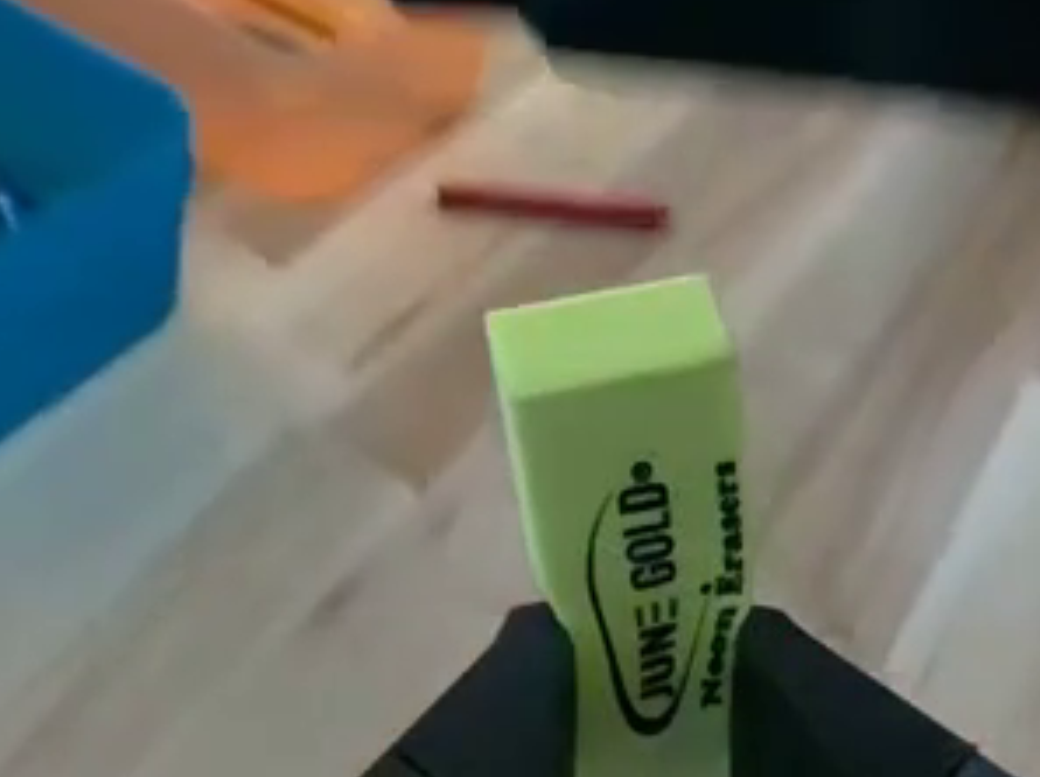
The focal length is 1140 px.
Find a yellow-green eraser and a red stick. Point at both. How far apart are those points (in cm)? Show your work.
Yellow-green eraser: pixel (642, 537), depth: about 10.0 cm
Red stick: pixel (555, 204), depth: about 40.6 cm
Offset in the image plane: about 10.2 cm
Depth offset = 40.6 - 10.0 = 30.6 cm
Distance = sqrt(offset in the image plane^2 + depth offset^2) = sqrt(10.2^2 + 30.6^2) = 32.3 cm
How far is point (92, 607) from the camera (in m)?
0.283
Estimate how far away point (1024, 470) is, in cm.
36.2
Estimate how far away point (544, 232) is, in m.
0.401
